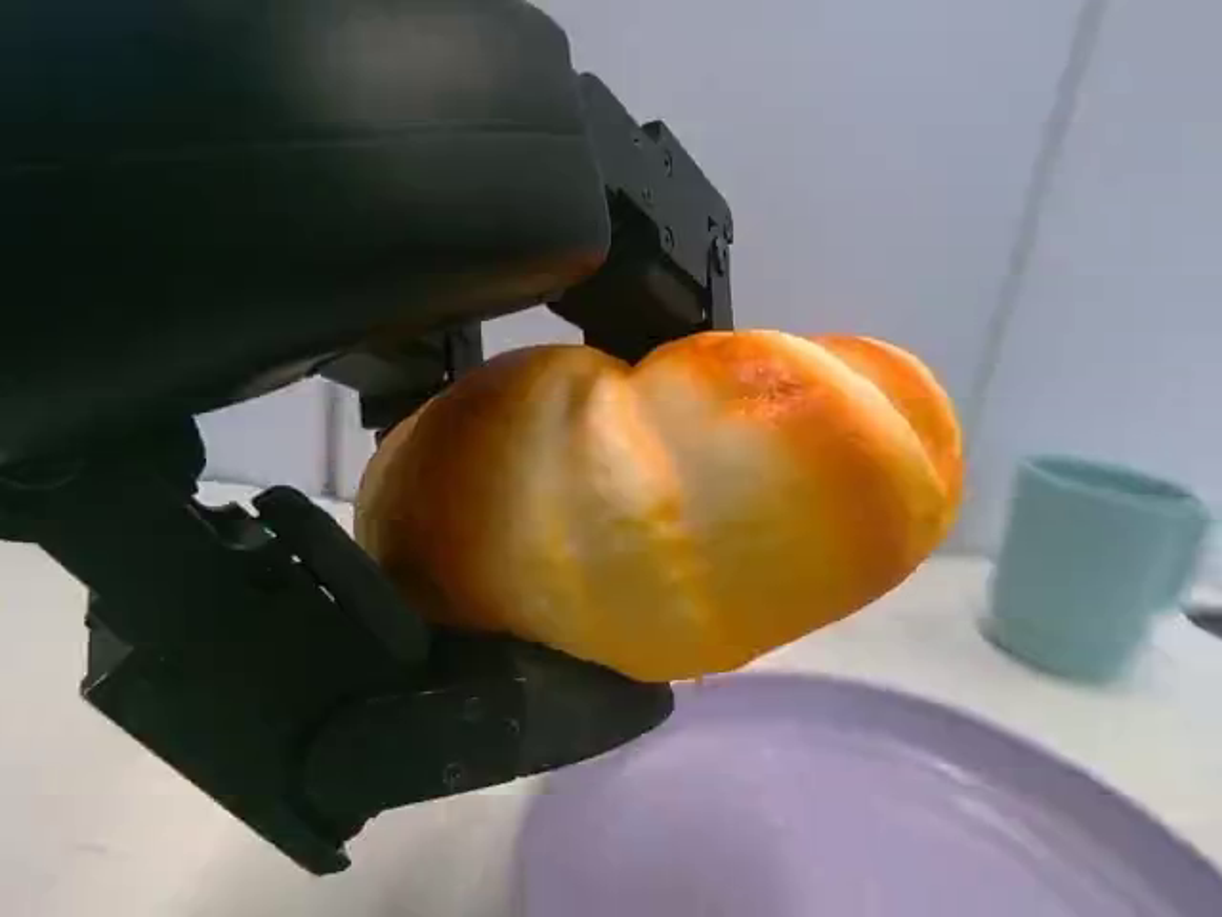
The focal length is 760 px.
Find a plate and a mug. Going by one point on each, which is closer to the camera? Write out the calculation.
Plate: pixel (860, 824), depth: about 24.8 cm
Mug: pixel (1089, 562), depth: about 34.7 cm
Depths: 24.8 < 34.7
Answer: plate
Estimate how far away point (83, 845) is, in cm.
20.9
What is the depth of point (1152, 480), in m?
0.373
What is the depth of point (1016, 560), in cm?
36.9
